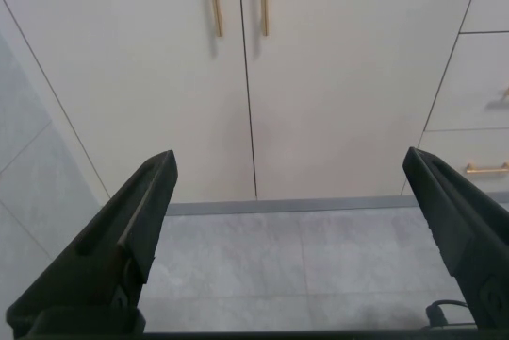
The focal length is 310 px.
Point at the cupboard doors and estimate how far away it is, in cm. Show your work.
Location: (347, 94)
Edge pixels: (251, 99), (433, 99)
Span in pixels = 433 - 251 = 182 px
Physical span: about 39.1 cm
Depth = focal length * physical span / span in pixels = 310 * 39.1 / 182 = 66.6 cm
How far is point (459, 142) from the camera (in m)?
0.747
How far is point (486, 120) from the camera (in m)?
0.705
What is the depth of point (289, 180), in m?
0.816
